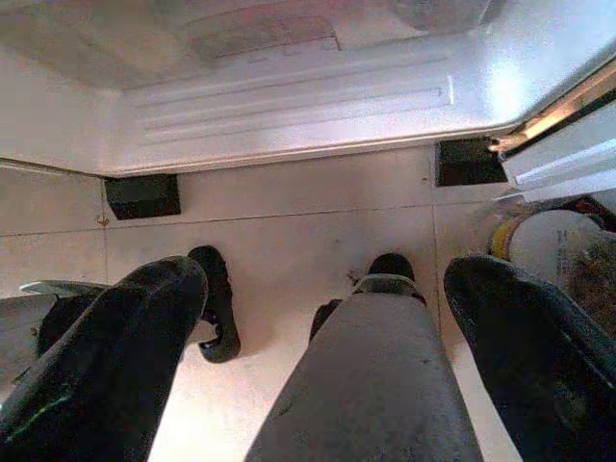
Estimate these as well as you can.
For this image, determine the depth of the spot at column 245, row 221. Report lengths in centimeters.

66.7 centimeters or so.

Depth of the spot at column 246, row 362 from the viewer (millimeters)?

Maybe 659 millimeters.

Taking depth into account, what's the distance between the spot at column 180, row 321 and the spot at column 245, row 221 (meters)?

Best guess: 0.584 meters.

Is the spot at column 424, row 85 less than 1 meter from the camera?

Yes.

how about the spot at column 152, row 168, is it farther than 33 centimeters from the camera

Yes.

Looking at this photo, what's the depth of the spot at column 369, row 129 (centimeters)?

About 52.6 centimeters.

